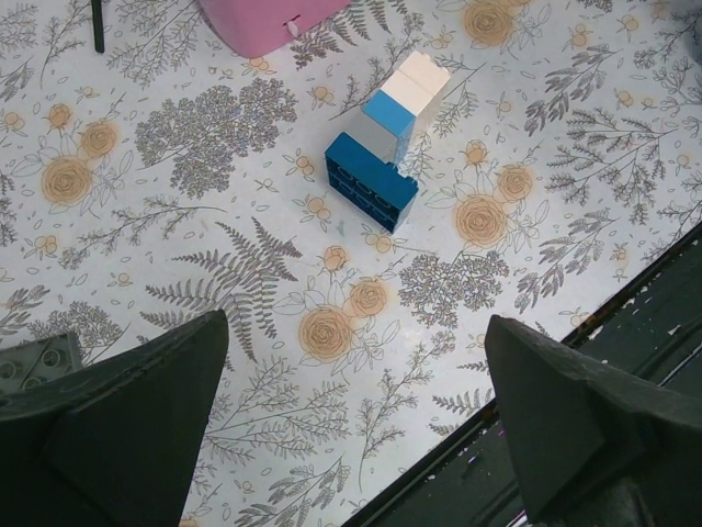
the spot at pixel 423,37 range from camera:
39.1cm
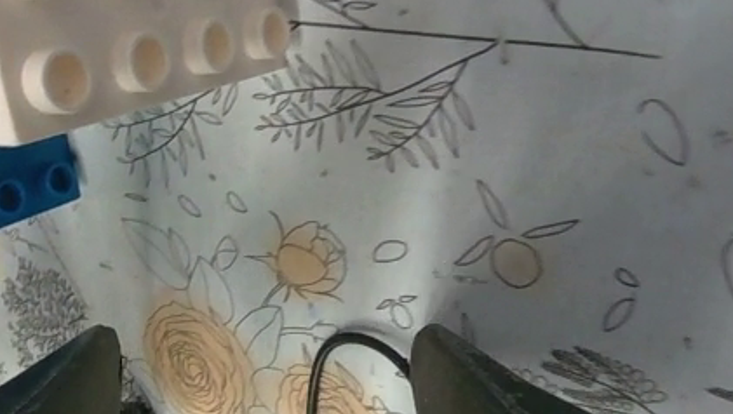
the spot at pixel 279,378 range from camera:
18.0cm
